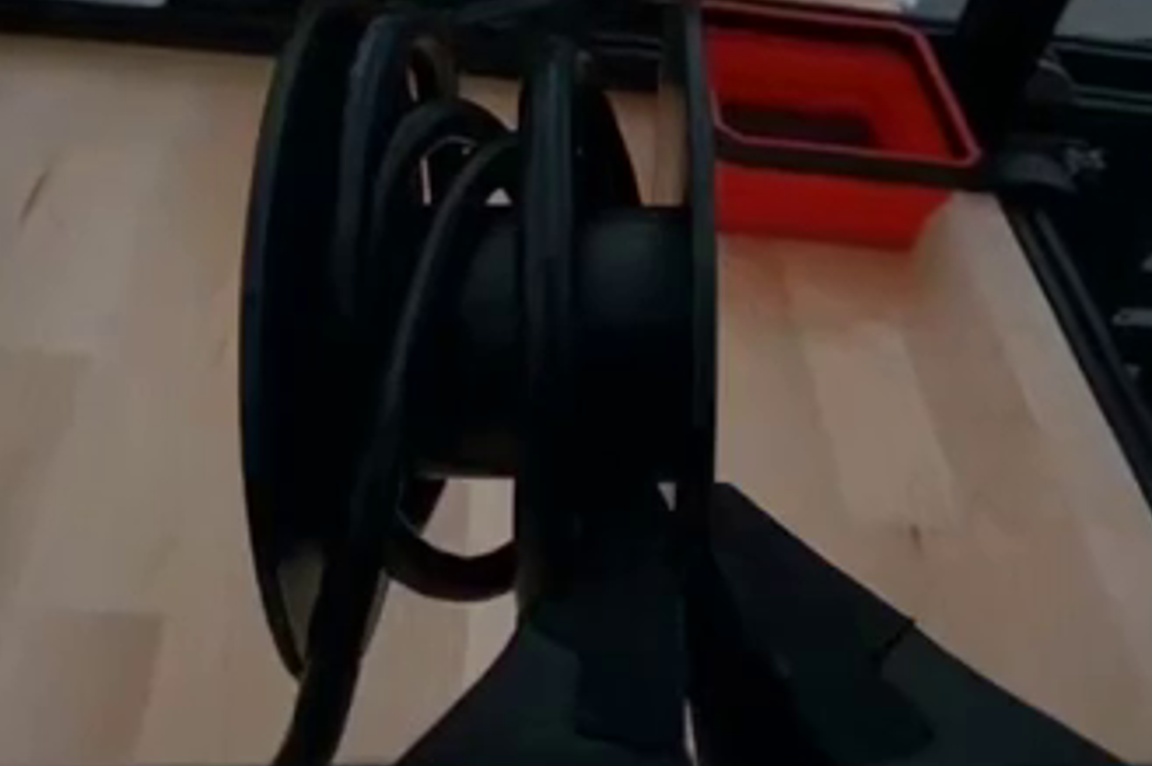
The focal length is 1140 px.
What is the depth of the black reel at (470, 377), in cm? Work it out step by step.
Physical size ≈ 4.5 cm
Endpoints: (243, 377), (712, 377)
Apparent size = 712 − 243 = 469 px
Depth = focal length × physical size ÷ apparent size = 1140 × 4.5 ÷ 469 = 10.9 cm
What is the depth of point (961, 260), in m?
0.499
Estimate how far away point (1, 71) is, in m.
0.495
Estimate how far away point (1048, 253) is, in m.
0.513
